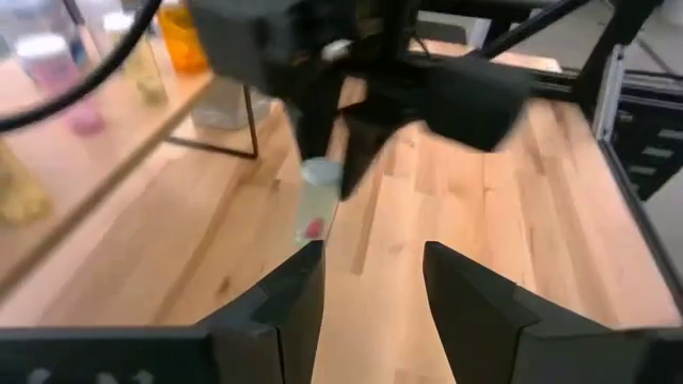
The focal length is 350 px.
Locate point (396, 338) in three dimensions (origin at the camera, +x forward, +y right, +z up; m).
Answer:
(0.308, 0.046, -0.128)

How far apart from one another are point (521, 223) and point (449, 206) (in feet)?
0.28

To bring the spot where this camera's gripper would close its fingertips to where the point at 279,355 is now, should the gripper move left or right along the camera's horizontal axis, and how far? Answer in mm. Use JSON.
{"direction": "left", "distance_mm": 21}

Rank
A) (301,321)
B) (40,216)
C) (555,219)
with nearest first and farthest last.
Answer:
(301,321), (40,216), (555,219)

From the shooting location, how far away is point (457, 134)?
144 mm

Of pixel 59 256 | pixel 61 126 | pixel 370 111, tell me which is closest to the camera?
pixel 370 111

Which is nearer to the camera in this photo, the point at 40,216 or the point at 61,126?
the point at 40,216

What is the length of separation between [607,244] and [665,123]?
37.1 centimetres

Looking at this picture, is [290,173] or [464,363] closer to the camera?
[464,363]

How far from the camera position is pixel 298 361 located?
71 millimetres

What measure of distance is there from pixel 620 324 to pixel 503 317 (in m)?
0.37

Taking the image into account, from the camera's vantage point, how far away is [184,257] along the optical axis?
352mm

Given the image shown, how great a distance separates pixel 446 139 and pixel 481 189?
0.33m

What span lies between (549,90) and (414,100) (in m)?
0.58

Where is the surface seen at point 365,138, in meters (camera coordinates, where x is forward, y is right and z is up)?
(0.188, 0.011, 0.031)

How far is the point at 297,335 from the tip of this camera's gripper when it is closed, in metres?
0.05

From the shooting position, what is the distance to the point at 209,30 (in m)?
0.13

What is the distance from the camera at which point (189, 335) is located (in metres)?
0.04

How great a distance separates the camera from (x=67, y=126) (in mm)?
253

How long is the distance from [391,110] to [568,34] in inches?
136.62

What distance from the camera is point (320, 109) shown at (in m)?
0.21

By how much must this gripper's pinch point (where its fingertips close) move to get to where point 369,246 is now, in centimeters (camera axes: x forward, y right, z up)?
(26.6, 1.7, -3.7)

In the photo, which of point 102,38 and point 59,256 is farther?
point 59,256

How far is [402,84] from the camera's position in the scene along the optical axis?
163 mm

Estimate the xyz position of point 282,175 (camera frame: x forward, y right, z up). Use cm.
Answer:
(44.3, -8.0, 2.5)

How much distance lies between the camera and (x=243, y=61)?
0.13m

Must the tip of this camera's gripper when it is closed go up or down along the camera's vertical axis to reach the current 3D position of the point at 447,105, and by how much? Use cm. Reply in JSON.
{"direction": "up", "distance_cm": 5.6}
